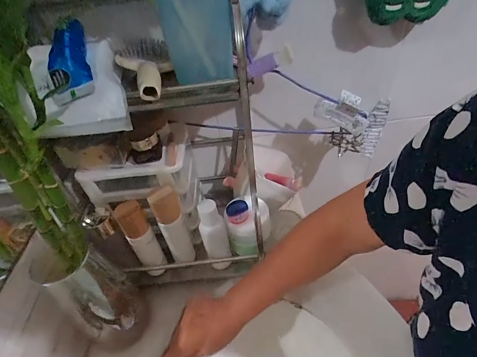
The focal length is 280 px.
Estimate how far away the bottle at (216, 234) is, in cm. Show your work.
Endpoints: (203, 200), (224, 268)
True size ≈ 12.1 cm
Apparent size = sqrt((224 - 203)^2 + (268 - 200)^2) = 71 px
Distance = focal length * true size / apparent size = 280 * 12.1 / 71 = 47.7 cm
